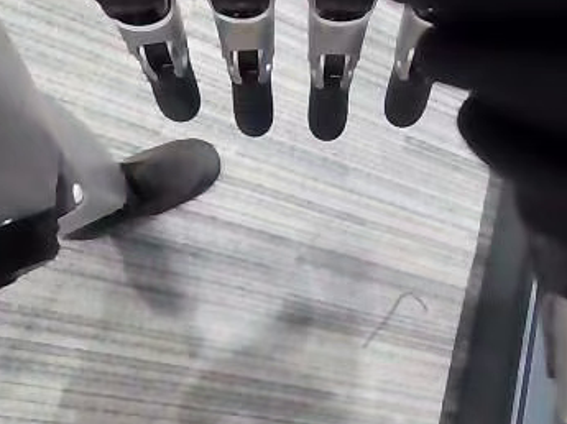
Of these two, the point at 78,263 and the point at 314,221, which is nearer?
the point at 78,263

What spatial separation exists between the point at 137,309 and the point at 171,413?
11.3 cm

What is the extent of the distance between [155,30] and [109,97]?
16.77 inches

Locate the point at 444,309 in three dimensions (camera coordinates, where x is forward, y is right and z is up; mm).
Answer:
(610, 204, -124)

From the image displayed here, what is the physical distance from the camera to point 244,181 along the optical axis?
0.55 metres

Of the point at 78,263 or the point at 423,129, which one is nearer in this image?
the point at 78,263

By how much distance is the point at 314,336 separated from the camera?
0.56 m

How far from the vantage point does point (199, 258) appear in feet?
1.73

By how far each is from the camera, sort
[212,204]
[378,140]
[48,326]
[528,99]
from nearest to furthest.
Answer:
[528,99]
[48,326]
[212,204]
[378,140]

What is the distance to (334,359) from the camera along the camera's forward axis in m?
0.56

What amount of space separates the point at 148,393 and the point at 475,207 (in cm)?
45.4

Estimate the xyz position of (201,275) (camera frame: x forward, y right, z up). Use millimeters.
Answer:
(525, -86, -67)

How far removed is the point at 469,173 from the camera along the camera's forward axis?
0.64 m

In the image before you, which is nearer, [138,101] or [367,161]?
[138,101]

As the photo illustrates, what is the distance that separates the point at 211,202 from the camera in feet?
1.76

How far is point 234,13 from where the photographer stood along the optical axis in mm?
116

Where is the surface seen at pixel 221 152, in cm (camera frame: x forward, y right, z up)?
(54.6, -6.7, 6.4)

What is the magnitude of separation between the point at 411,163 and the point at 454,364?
10.20 inches

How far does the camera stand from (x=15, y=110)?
0.495 ft

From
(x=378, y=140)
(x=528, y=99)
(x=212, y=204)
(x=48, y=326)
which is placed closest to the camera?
(x=528, y=99)

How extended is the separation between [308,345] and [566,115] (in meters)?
0.52

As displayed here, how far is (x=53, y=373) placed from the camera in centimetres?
47.6

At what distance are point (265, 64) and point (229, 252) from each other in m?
0.40
